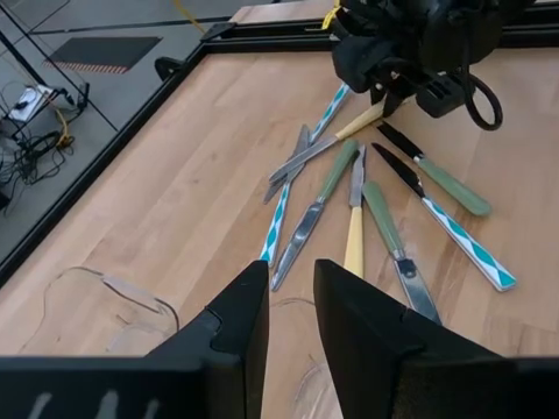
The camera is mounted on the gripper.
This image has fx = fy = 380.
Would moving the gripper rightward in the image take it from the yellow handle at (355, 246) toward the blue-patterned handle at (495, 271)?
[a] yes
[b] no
a
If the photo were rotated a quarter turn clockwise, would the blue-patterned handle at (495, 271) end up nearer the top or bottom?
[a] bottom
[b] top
a
